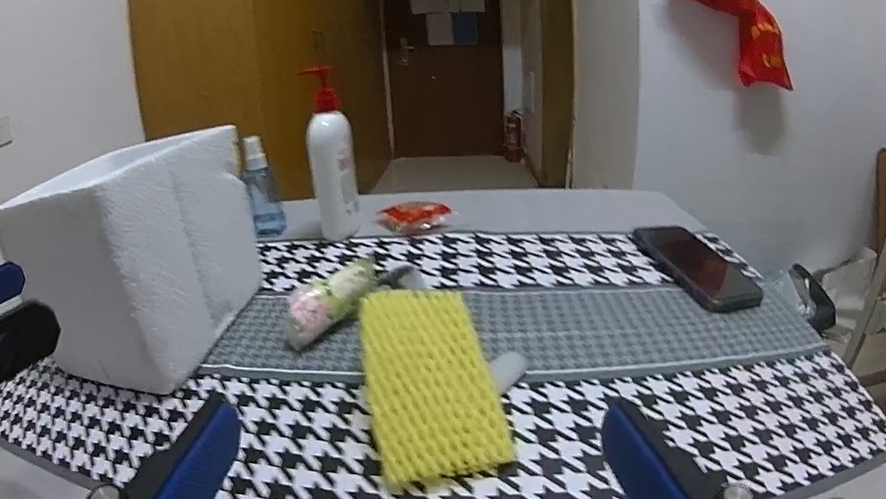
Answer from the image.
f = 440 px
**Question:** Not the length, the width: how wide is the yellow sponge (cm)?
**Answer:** 7.0 centimeters

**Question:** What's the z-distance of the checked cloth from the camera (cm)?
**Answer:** 24.6 centimeters

